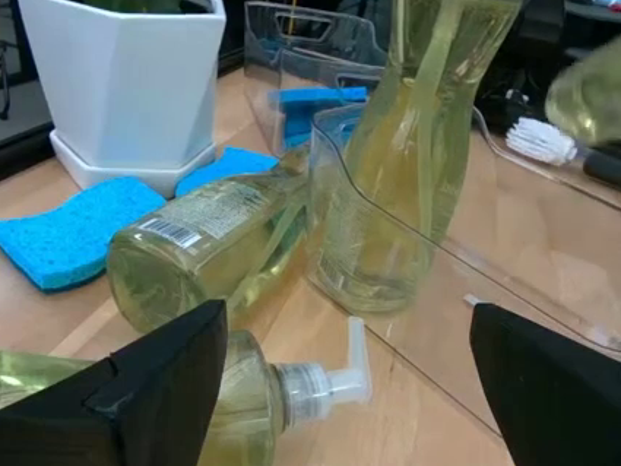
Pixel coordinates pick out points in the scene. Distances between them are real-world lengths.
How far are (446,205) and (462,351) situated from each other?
3.76 inches

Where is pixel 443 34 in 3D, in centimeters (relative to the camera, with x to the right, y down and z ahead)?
(6.4, -9.6, 23.0)

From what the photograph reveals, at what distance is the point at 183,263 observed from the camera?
0.736 ft

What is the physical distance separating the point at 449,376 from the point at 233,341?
0.487 ft

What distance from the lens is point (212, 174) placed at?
0.40 meters

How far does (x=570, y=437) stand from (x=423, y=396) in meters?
0.20

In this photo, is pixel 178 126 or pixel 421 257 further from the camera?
pixel 178 126

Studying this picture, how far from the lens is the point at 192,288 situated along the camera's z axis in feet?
0.74

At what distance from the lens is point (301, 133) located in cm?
52.6

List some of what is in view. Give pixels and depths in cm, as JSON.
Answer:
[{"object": "blue sponge", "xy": [76, 227], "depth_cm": 30.4}]

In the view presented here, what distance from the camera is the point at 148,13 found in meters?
0.33

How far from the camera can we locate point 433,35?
23.3 cm

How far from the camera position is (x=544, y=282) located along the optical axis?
38.9 centimetres

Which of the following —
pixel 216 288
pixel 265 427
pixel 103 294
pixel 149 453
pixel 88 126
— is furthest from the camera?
pixel 88 126

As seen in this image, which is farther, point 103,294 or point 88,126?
point 88,126

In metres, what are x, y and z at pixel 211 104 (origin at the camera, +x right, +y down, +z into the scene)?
(-0.080, -0.103, 0.380)

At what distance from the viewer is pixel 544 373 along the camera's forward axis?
0.08 m

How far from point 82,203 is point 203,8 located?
176 millimetres
